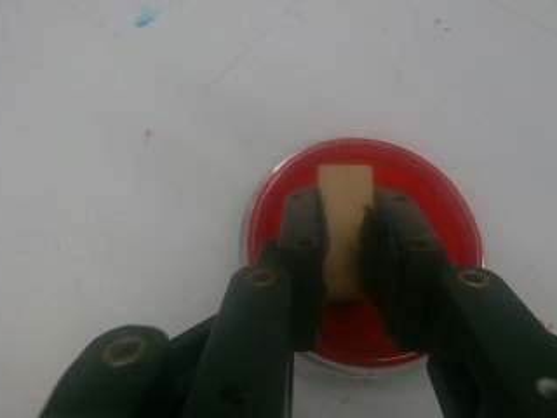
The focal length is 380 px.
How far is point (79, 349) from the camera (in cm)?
11.4
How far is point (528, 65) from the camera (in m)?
0.178
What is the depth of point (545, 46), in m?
0.184
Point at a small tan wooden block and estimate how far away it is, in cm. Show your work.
Pixel: (343, 180)
Opposite edges: (346, 166), (346, 300)
Apparent span = 300 − 166 = 134 px
True span ≈ 3.4 cm
Distance = focal length × true span / apparent span = 380 × 3.4 / 134 = 9.6 cm
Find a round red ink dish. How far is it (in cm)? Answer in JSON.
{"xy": [354, 350], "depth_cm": 10.9}
